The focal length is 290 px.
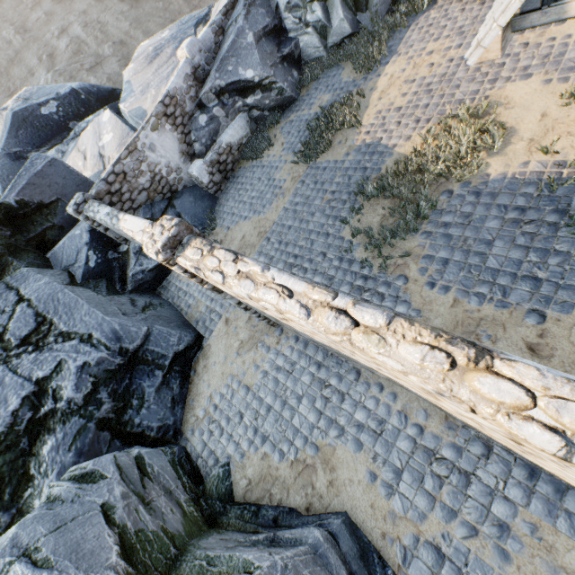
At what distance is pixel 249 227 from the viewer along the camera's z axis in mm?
8805

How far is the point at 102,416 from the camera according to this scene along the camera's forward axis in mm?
5953

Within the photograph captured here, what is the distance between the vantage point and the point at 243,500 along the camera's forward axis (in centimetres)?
527

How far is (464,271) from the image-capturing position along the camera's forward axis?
495 cm

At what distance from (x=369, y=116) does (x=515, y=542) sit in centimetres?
908

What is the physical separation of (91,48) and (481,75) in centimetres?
4599

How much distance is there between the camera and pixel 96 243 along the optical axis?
9.40 metres

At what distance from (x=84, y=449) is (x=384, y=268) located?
6.86 m

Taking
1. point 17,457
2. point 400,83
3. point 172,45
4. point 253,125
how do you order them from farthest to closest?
point 172,45, point 253,125, point 400,83, point 17,457

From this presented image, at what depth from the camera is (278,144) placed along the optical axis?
10.0 metres

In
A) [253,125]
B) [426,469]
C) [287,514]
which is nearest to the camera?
[426,469]

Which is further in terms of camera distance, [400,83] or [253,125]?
[253,125]

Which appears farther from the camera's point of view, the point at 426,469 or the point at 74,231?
the point at 74,231

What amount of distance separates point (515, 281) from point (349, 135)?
5.90 metres

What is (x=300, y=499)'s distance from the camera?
4.77m

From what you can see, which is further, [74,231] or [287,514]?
[74,231]

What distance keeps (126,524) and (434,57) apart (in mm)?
11778

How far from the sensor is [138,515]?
4.08m

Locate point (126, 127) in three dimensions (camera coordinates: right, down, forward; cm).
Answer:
(-630, -627, 1123)

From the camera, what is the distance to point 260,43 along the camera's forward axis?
9.98 metres

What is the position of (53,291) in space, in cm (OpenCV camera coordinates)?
(-551, 10, 677)

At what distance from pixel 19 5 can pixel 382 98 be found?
6876 centimetres

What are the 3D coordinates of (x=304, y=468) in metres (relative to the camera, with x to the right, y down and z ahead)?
(0.29, 3.12, 4.95)
